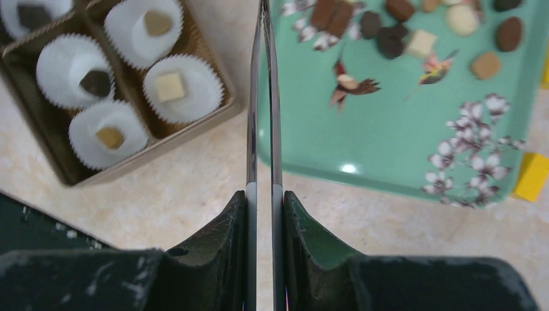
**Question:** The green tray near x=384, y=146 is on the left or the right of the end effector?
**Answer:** right

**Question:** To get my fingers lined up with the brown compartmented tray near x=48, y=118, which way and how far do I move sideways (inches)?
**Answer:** 9 in left

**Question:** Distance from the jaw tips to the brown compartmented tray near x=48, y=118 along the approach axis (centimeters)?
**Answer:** 14 cm

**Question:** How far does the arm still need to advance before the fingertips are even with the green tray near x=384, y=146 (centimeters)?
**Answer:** 14 cm

